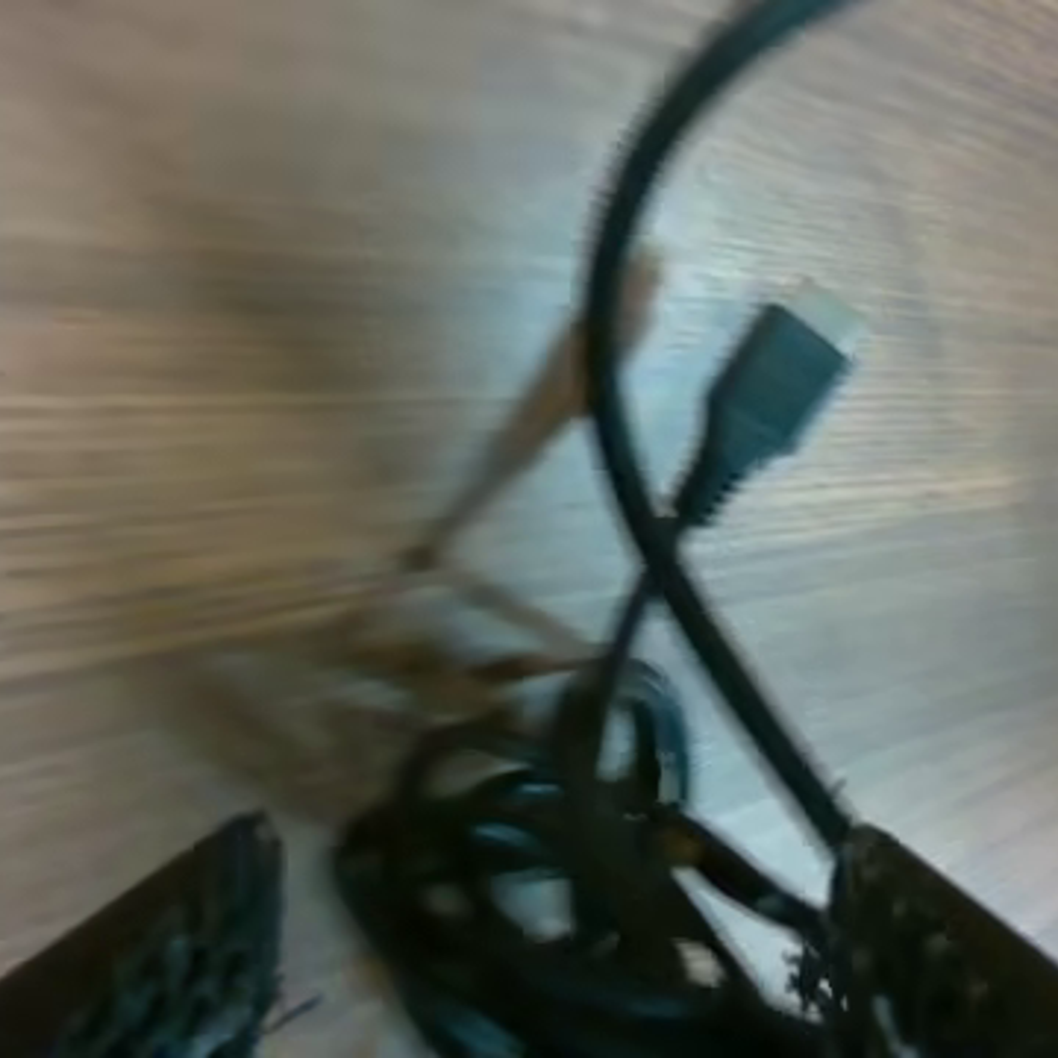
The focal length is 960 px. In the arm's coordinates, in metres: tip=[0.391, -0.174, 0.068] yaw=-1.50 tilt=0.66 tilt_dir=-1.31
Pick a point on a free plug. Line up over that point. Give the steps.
Free plug: at (774, 374)
Going straight down, the gripper lands at: (260, 598)
Offset right in the image ≈ 0.090 m
Offset up in the image ≈ 0.033 m
Image right, in the arm's axes = (cos(yaw), sin(yaw)) = (cos(-1.50), sin(-1.50)) = (0.071, -0.997)
Image up, in the arm's axes = (-sin(yaw), cos(yaw)) = (0.997, 0.071)
Move = offset right * image right + offset up * image up = 0.090 * (0.071, -0.997) + 0.033 * (0.997, 0.071) = (0.039, -0.087) m
New position = tip + move = (0.391, -0.174) + (0.039, -0.087) = (0.430, -0.261) m
Length of the move = sqrt(0.039^2 + (-0.087)^2) = 0.095 m
Lined up before the move (within 0.02 m)? 0.095 >= 0.02, so no
